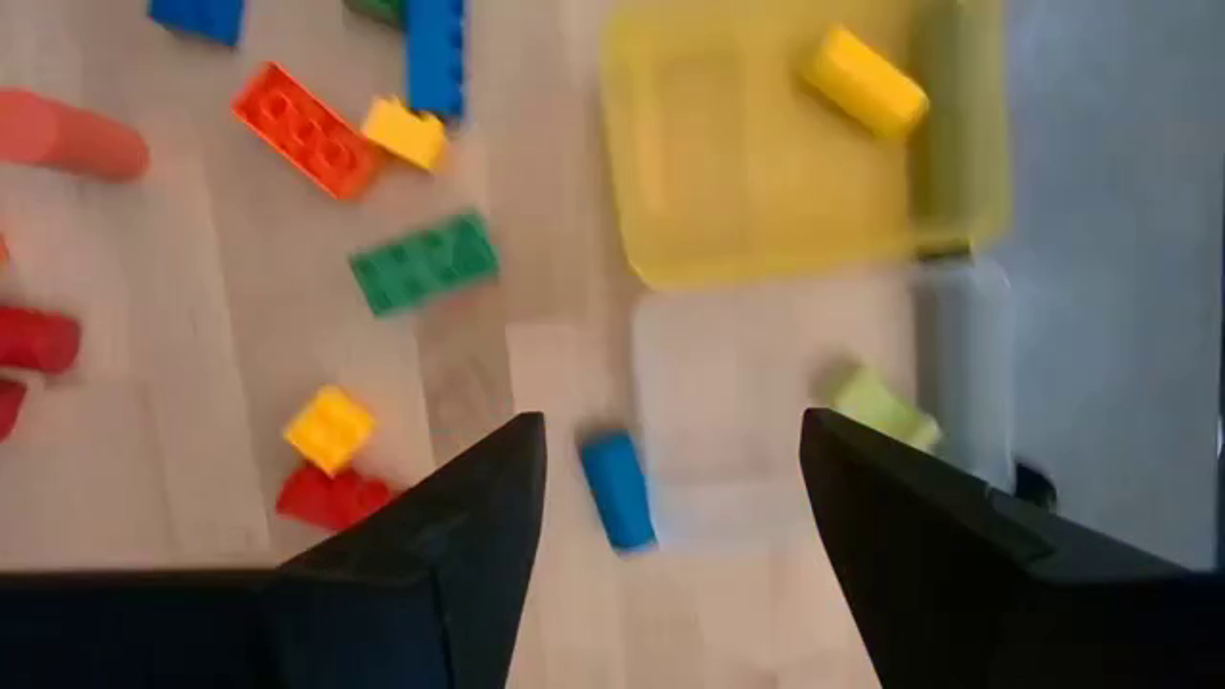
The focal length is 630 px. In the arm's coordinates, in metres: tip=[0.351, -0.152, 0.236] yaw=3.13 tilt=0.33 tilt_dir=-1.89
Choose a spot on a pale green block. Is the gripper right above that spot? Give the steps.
Pale green block: pixel (881, 406)
Where the gripper would land: (588, 358)
Gap right in the picture: about 0.161 m
Gap up in the picture: about -0.027 m
Picture right, in the arm's axes = (cos(yaw), sin(yaw)) = (cos(3.13), sin(3.13)) = (-1.000, 0.012)
Picture up, in the arm's axes = (-sin(yaw), cos(yaw)) = (-0.012, -1.000)
Move = gap right * picture right + gap up * picture up = 0.161 * (-1.000, 0.012) + (-0.027) * (-0.012, -1.000) = (-0.161, 0.029) m
New position = tip + move = (0.351, -0.152) + (-0.161, 0.029) = (0.190, -0.123) m
Length of the move = sqrt((-0.161)^2 + 0.029^2) = 0.164 m
Lined up (within 0.02 m)? 0.164 >= 0.02, so no
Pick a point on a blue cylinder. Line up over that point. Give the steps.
Blue cylinder: pixel (617, 487)
Where the gripper would land: (588, 358)
Gap right in the picture: about 0.014 m
Gap up in the picture: about -0.067 m
Picture right, in the arm's axes = (cos(yaw), sin(yaw)) = (cos(3.13), sin(3.13)) = (-1.000, 0.012)
Picture up, in the arm's axes = (-sin(yaw), cos(yaw)) = (-0.012, -1.000)
Move = gap right * picture right + gap up * picture up = 0.014 * (-1.000, 0.012) + (-0.067) * (-0.012, -1.000) = (-0.013, 0.067) m
New position = tip + move = (0.351, -0.152) + (-0.013, 0.067) = (0.338, -0.085) m
Length of the move = sqrt((-0.013)^2 + 0.067^2) = 0.068 m
Already lined up (within 0.02 m)? 0.068 >= 0.02, so no
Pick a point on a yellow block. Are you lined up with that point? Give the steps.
Yellow block: pixel (864, 81)
Where the gripper would land: (588, 358)
Gap right in the picture: about 0.138 m
Gap up in the picture: about 0.143 m
Picture right, in the arm's axes = (cos(yaw), sin(yaw)) = (cos(3.13), sin(3.13)) = (-1.000, 0.012)
Picture up, in the arm's axes = (-sin(yaw), cos(yaw)) = (-0.012, -1.000)
Move = gap right * picture right + gap up * picture up = 0.138 * (-1.000, 0.012) + 0.143 * (-0.012, -1.000) = (-0.140, -0.141) m
New position = tip + move = (0.351, -0.152) + (-0.140, -0.141) = (0.211, -0.293) m
Length of the move = sqrt((-0.140)^2 + (-0.141)^2) = 0.199 m
Lined up (within 0.02 m)? 0.199 >= 0.02, so no
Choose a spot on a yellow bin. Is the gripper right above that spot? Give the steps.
Yellow bin: pixel (768, 182)
Where the gripper would land: (588, 358)
Gap right in the picture: about 0.099 m
Gap up in the picture: about 0.097 m
Picture right, in the arm's axes = (cos(yaw), sin(yaw)) = (cos(3.13), sin(3.13)) = (-1.000, 0.012)
Picture up, in the arm's axes = (-sin(yaw), cos(yaw)) = (-0.012, -1.000)
Move = gap right * picture right + gap up * picture up = 0.099 * (-1.000, 0.012) + 0.097 * (-0.012, -1.000) = (-0.100, -0.096) m
New position = tip + move = (0.351, -0.152) + (-0.100, -0.096) = (0.251, -0.248) m
Length of the move = sqrt((-0.100)^2 + (-0.096)^2) = 0.139 m
Lined up (within 0.02 m)? 0.139 >= 0.02, so no
